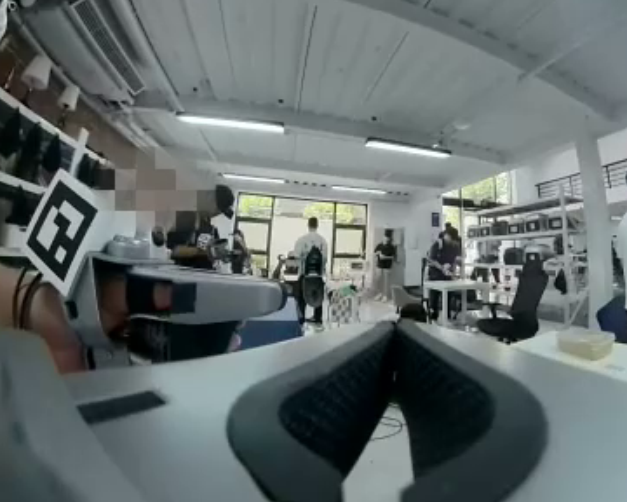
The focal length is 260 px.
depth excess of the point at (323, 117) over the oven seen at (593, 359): 2.61 metres
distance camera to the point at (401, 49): 1.69 metres
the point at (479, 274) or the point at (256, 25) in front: the point at (256, 25)
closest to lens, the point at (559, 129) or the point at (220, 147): the point at (559, 129)
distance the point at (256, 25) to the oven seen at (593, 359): 2.73 metres
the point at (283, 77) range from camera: 2.38 metres
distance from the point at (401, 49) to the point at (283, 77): 1.25 metres
